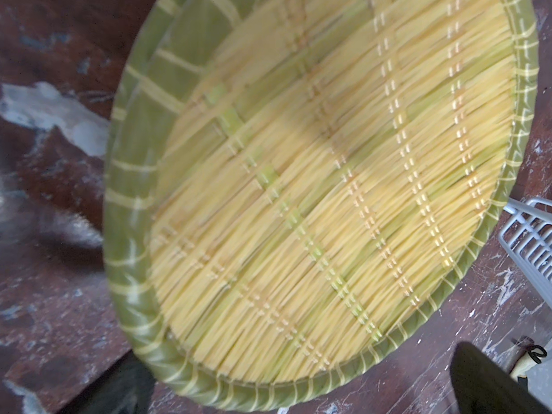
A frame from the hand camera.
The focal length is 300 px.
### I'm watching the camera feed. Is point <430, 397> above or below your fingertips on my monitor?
below

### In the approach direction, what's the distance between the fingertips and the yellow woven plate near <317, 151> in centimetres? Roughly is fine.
4

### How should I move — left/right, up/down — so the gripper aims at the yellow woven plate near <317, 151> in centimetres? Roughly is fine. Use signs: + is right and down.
(0, -5)

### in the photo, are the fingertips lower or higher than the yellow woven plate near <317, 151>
lower

